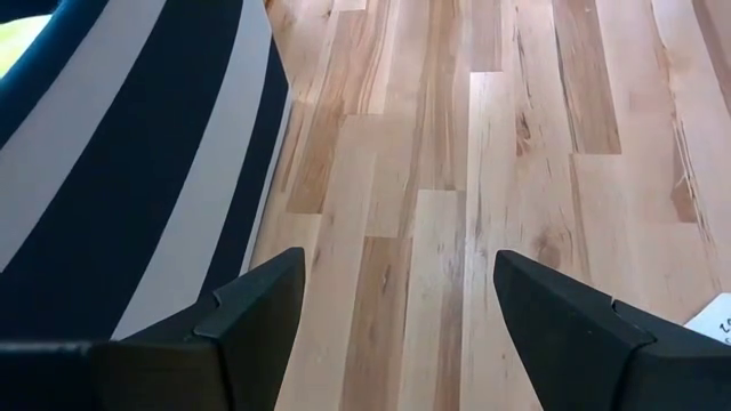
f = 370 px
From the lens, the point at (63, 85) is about 0.123 m away.
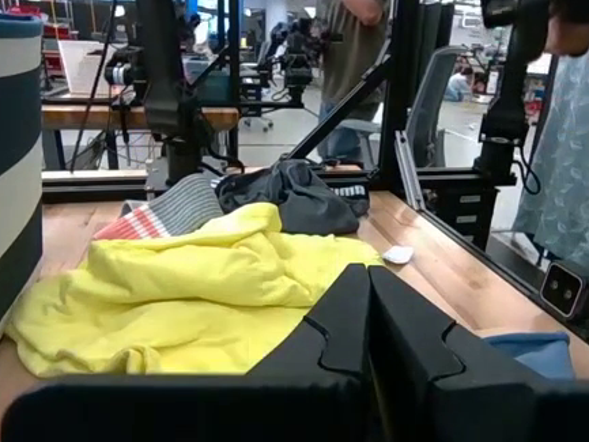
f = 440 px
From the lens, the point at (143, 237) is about 0.558 m away.
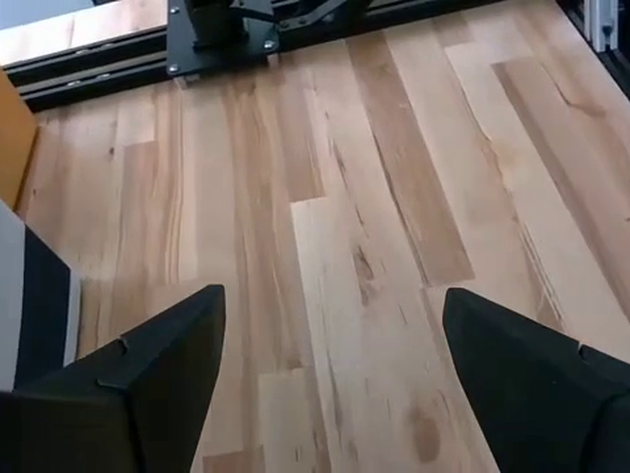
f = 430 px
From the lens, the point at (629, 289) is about 0.303 m away.
